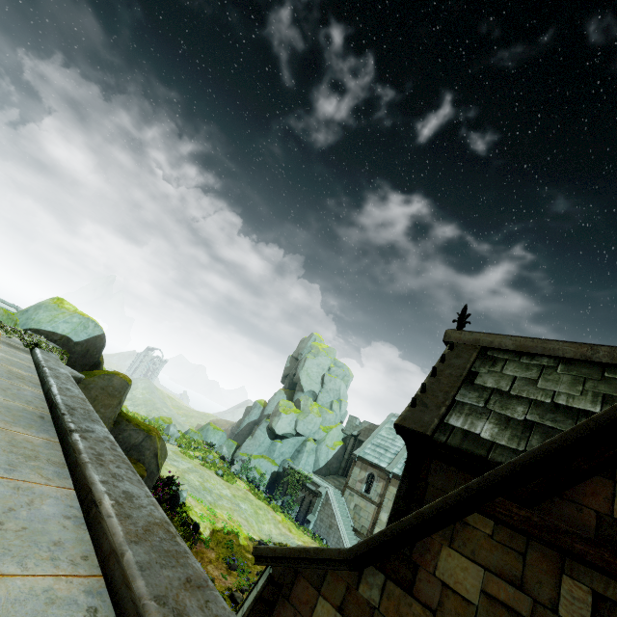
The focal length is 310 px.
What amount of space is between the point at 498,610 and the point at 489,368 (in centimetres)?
437

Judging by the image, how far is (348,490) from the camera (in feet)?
99.6

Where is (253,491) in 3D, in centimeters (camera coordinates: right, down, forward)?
(-481, 1586, 2678)

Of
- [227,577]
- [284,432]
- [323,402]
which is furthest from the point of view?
[323,402]

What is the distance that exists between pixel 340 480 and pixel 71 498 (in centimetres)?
3659

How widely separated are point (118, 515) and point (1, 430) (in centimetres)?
228

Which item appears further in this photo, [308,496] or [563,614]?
[308,496]

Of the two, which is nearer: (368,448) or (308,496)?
(308,496)

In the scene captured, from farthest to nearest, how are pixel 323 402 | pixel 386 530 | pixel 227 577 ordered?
pixel 323 402 > pixel 227 577 > pixel 386 530

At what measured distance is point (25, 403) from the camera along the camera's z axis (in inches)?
193

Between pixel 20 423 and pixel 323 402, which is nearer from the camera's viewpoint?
pixel 20 423

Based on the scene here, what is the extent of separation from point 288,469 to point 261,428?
588 cm

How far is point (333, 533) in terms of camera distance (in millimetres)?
26438

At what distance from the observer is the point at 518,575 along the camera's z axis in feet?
13.3

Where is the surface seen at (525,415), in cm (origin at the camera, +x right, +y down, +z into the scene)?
(408, 200, 580)

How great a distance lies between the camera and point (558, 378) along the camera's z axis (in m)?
6.29

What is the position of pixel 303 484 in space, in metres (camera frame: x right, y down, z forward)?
(-0.53, 17.53, 30.73)

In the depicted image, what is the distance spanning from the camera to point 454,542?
15.1 ft

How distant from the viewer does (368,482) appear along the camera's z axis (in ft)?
111

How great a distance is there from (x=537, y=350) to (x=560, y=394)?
1.27 meters

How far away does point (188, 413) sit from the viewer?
7488cm

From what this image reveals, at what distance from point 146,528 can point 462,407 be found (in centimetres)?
596

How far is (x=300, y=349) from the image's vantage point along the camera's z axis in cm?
5147
